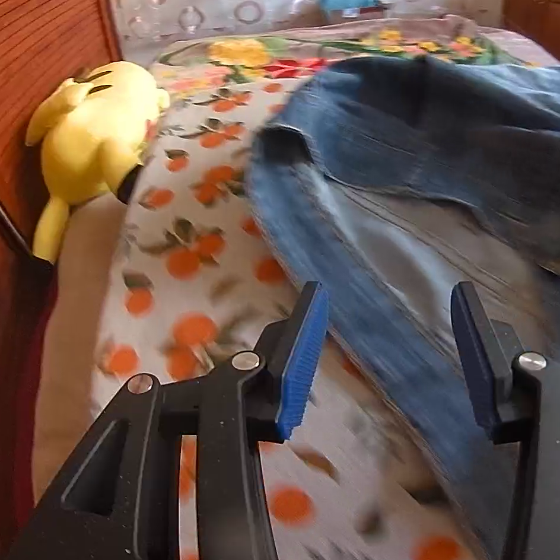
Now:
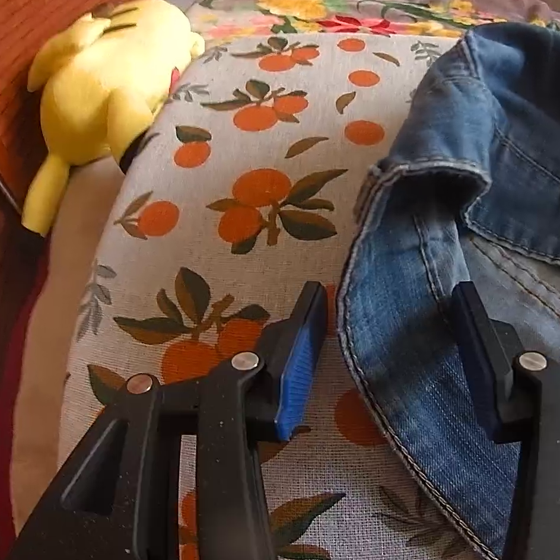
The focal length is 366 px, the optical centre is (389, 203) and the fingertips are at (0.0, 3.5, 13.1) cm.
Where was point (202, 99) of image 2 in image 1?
[179, 133]
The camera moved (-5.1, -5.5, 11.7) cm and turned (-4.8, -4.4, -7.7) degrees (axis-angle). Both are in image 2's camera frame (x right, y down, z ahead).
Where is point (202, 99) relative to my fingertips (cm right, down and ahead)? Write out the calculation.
In image 1: (179, 133)
Lens distortion: too large to triangulate
Estimated depth ≈ 20.1 cm
Right of the camera ≈ -11.7 cm
Down from the camera ≈ -6.5 cm
Offset = (right, down, depth) − fingertips = (-11.7, -6.5, 20.1) − (0.0, 3.5, 13.1) = (-11.7, -10.0, 7.0) cm
Between the fingers? no
